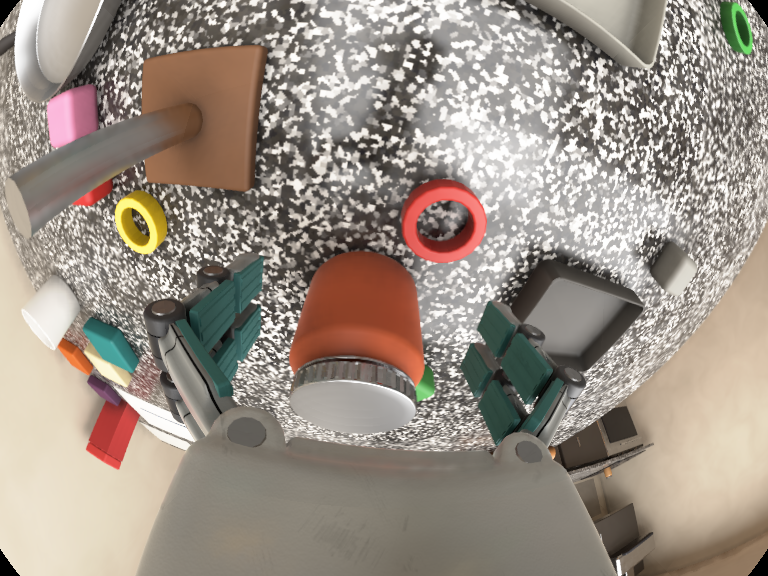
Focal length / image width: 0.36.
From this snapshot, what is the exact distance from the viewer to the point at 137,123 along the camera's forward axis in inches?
3.20

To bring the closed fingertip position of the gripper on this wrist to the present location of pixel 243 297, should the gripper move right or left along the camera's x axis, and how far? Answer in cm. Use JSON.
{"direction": "left", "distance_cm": 5.6}

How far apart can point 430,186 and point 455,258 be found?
55 millimetres

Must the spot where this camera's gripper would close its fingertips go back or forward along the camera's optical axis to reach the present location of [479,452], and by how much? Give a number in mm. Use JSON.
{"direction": "back", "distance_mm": 93}

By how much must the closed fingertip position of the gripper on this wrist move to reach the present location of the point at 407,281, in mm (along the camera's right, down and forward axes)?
(24, -21, 56)

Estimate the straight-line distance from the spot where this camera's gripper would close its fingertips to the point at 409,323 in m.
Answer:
0.033

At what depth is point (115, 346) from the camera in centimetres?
28.1

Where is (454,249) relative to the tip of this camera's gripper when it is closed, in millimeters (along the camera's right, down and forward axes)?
(56, -43, 43)

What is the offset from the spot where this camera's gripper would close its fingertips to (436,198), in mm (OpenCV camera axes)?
(39, -72, 17)

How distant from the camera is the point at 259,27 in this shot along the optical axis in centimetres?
10.5

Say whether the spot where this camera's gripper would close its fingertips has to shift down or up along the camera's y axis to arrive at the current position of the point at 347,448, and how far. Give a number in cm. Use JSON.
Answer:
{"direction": "down", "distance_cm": 1.7}

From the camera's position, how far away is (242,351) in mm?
121

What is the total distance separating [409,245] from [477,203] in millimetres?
54

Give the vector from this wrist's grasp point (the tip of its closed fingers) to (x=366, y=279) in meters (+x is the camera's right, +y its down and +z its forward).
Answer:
(-0.005, -0.022, 0.032)

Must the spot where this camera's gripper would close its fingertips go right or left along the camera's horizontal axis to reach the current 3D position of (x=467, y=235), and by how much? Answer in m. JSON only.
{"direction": "right", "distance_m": 0.065}

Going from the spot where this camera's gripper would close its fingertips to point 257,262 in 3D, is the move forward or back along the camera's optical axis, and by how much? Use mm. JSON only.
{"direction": "back", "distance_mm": 25}

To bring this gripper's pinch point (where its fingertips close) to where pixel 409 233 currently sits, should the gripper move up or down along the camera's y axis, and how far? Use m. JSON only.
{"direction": "up", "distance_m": 0.052}

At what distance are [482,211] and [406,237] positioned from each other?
0.053 m

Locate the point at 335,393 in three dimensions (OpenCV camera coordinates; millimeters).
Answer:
(-26, 55, 139)

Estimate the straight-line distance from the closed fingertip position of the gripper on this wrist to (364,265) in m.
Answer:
0.055
